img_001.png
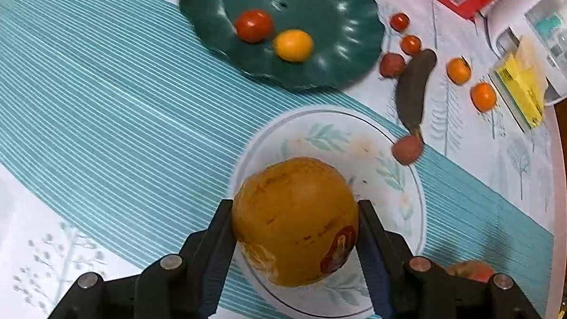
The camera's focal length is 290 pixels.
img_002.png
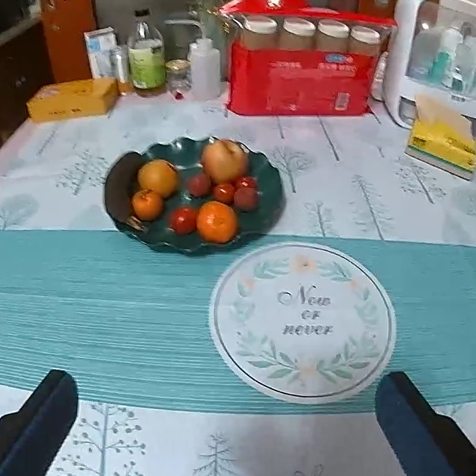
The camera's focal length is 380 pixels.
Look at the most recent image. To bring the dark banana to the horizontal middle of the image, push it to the right.
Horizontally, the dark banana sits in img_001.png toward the right.
